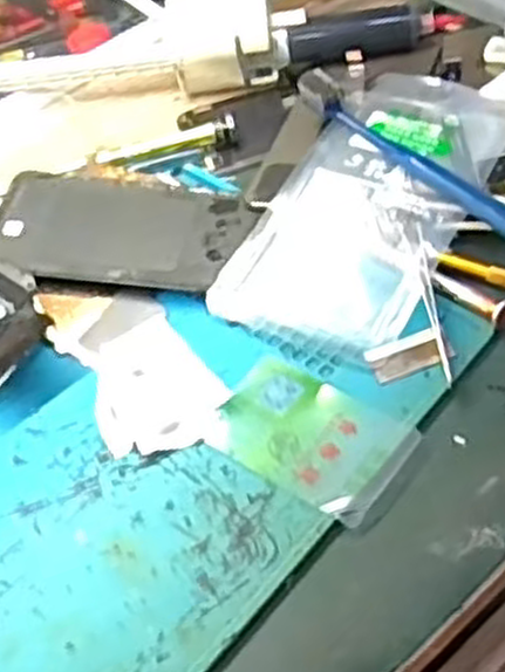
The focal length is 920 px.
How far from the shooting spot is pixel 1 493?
413 mm

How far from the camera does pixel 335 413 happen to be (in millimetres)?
408

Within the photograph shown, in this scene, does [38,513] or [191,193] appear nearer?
[38,513]

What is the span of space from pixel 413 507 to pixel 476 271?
0.127 m

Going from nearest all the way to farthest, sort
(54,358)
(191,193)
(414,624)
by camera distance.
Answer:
(414,624) < (54,358) < (191,193)

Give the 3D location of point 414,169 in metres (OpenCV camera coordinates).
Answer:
(0.084, -0.086, 0.471)

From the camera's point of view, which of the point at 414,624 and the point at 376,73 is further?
the point at 376,73

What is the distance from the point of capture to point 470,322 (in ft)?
1.386

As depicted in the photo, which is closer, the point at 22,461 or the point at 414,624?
the point at 414,624

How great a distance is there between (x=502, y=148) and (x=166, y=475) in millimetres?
248

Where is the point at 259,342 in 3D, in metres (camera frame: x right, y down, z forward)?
(0.004, 0.003, 0.442)

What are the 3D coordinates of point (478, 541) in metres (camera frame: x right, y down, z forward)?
(0.090, 0.082, 0.360)

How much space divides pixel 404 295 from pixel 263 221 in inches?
3.46

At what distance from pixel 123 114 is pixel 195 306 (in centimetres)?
17.5

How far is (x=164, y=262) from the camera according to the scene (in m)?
0.466

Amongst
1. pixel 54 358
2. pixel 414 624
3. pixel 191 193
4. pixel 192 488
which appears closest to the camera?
pixel 414 624

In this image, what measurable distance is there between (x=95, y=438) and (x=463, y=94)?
0.914 feet

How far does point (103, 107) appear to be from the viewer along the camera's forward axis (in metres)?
0.582

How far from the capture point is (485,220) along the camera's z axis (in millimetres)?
444

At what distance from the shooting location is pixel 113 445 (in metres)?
0.415

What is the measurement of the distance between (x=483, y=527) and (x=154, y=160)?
28.2 cm

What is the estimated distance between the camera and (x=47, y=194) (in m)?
0.508

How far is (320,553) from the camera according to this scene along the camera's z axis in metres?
0.371
